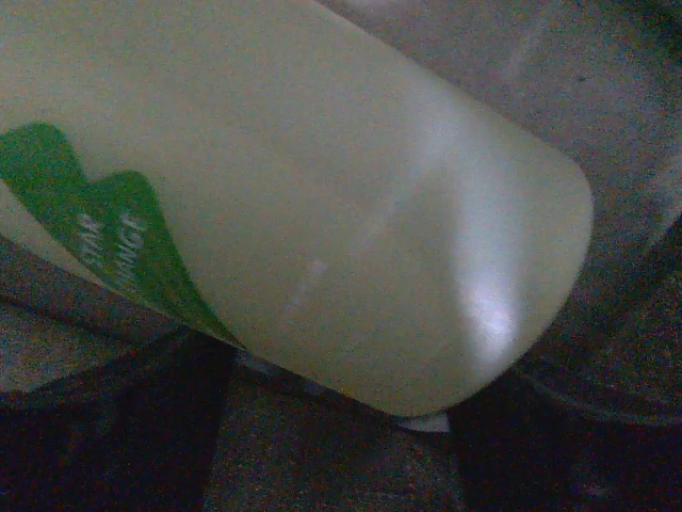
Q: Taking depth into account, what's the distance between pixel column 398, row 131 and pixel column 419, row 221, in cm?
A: 1.6 cm.
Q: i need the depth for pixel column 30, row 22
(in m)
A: 0.063 m.
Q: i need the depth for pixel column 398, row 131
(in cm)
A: 7.1 cm.
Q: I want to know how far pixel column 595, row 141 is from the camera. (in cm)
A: 12.5 cm.
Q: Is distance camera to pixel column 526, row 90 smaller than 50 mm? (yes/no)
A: No.
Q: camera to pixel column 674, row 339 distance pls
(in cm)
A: 15.1 cm.
